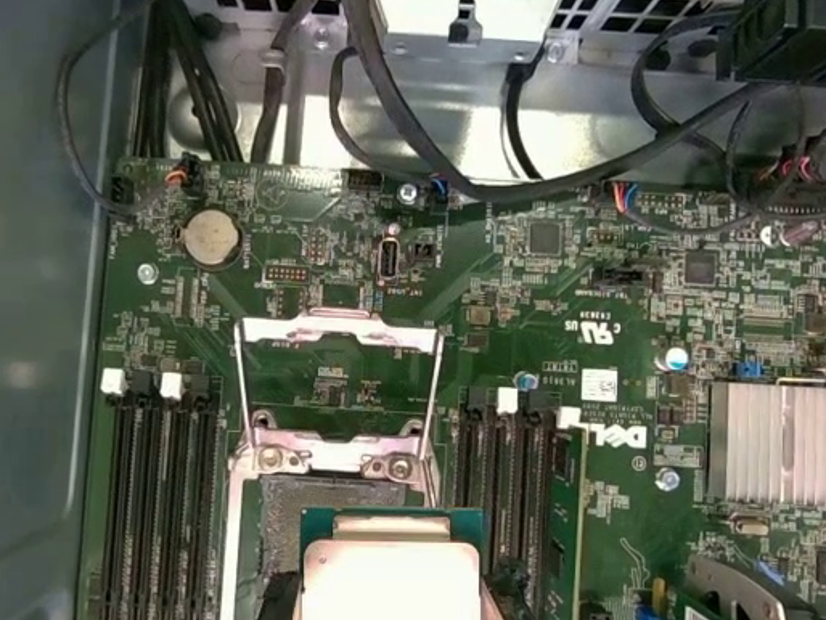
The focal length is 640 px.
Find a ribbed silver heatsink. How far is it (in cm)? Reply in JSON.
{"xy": [780, 436], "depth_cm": 22.3}
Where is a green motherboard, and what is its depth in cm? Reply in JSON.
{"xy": [561, 304], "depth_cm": 23.5}
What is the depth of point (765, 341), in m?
0.233
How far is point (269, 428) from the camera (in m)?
0.232
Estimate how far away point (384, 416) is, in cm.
23.3
